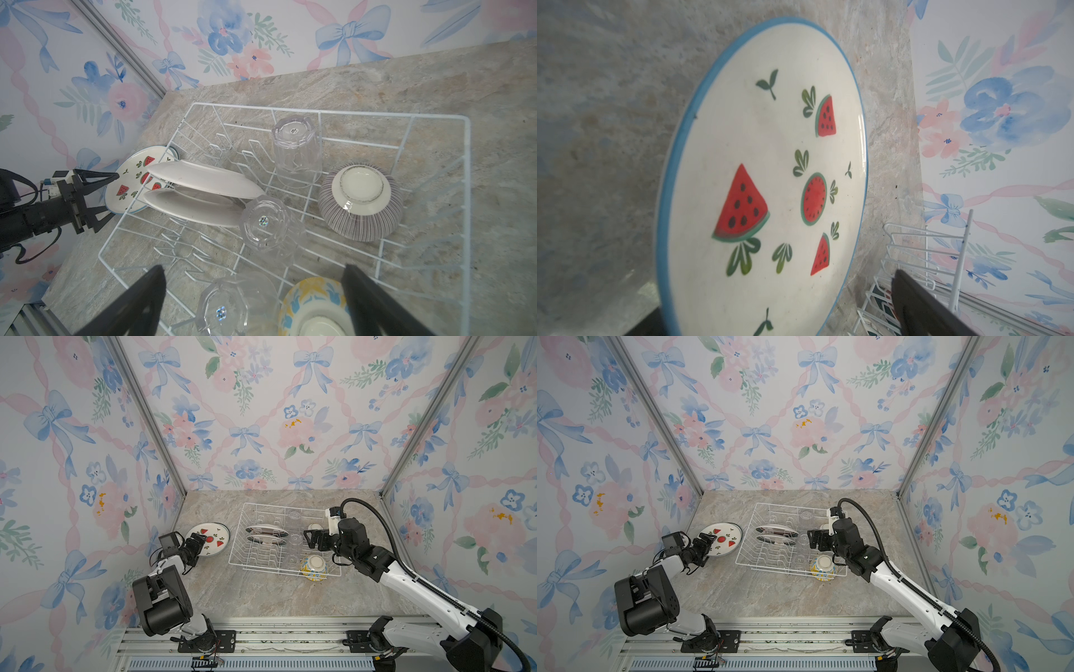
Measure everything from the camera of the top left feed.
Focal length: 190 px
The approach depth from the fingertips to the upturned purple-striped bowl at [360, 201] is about 13.1 cm.
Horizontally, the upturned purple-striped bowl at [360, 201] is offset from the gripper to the right.
